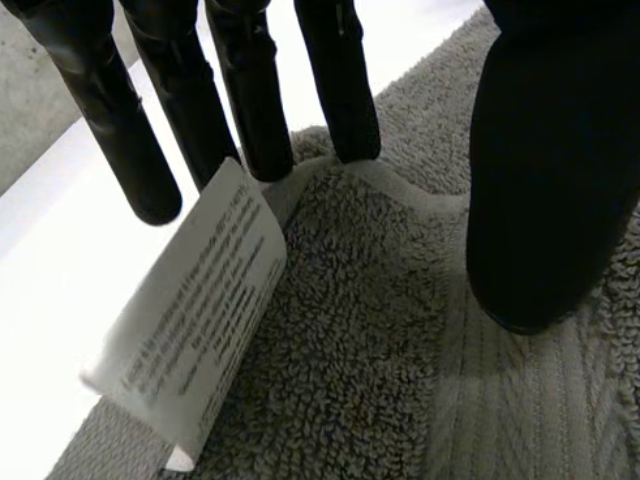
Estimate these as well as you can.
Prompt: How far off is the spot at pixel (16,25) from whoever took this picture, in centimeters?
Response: Somewhere near 53.9 cm.

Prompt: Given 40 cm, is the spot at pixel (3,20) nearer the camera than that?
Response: No

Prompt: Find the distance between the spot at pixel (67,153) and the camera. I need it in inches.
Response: The depth is 19.7 in.

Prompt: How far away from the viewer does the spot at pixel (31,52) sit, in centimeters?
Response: 55.1 cm.

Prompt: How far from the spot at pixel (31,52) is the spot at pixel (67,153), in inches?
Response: About 5.5 in apart.

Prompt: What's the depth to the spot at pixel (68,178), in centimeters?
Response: 44.7 cm.

